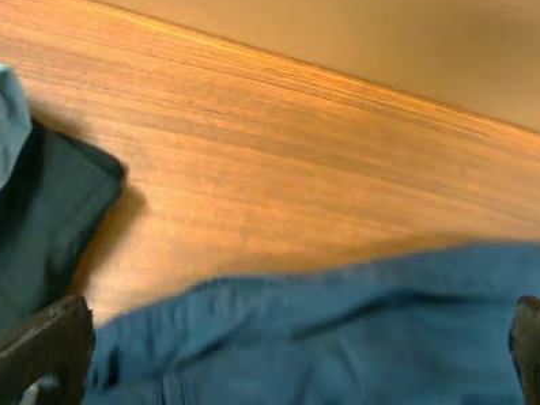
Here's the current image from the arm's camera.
distance from fingertips to the dark garment seen at (376, 332)? Answer in centimeters.
Answer:
My estimate: 22.5cm.
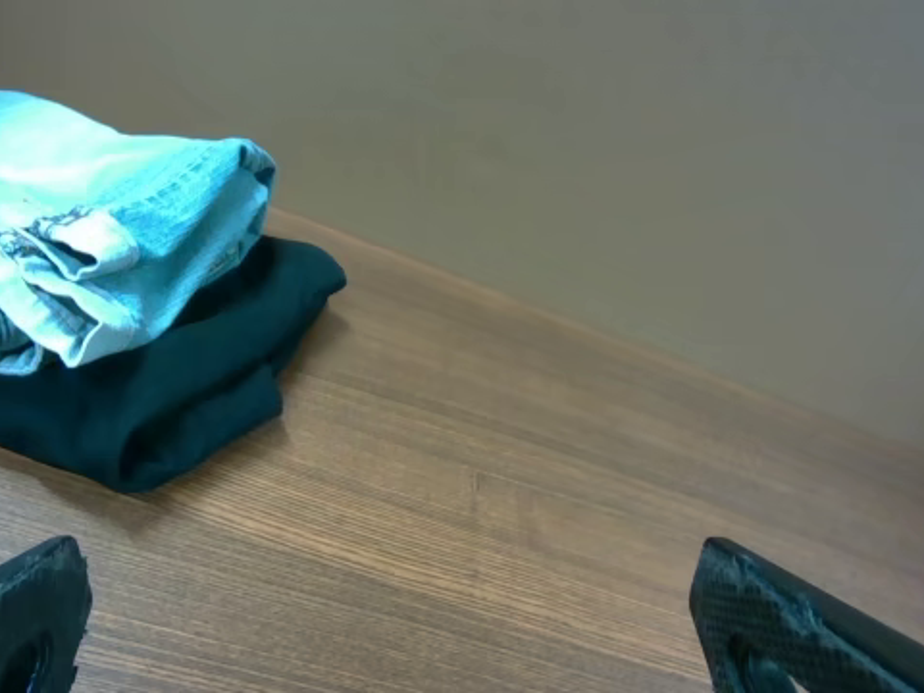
distance from fingertips to the dark garment seen at (122, 420)? Answer in centimeters.
Answer:
My estimate: 20.8cm.
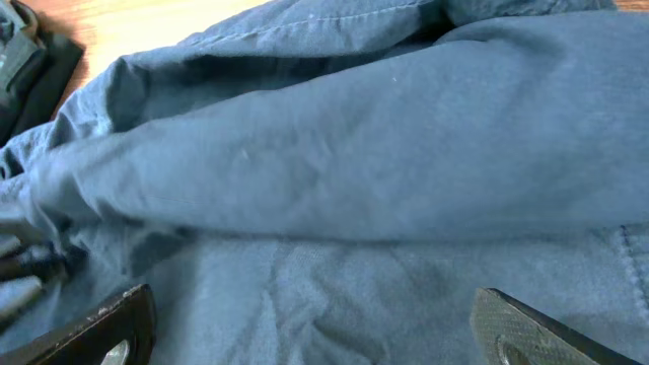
distance from fingertips to the dark garment seen at (322, 167)? Answer in centimeters.
Answer:
My estimate: 5.6cm.
